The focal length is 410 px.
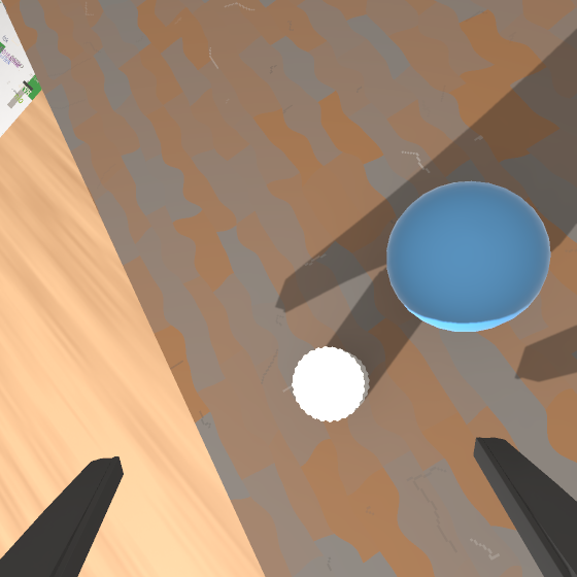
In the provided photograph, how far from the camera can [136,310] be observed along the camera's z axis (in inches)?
6.57

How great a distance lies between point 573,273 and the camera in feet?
0.423

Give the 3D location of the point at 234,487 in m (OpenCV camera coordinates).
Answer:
(-0.019, 0.070, 0.142)

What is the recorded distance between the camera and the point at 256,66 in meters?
0.174

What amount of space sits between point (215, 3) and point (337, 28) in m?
0.061

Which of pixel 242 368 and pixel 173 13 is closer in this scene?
pixel 242 368

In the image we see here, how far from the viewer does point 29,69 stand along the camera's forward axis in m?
1.396

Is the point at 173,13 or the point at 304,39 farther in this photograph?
the point at 173,13

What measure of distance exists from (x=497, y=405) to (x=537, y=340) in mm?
24

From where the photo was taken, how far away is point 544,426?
0.403ft

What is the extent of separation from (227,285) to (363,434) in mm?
73

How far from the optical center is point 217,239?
0.533ft

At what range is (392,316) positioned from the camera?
0.140m

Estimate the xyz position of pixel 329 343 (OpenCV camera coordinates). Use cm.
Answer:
(1.4, 1.9, 14.4)

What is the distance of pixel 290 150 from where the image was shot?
0.532 feet

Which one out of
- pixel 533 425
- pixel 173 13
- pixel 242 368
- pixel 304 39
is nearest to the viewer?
pixel 533 425

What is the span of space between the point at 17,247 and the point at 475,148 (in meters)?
0.200
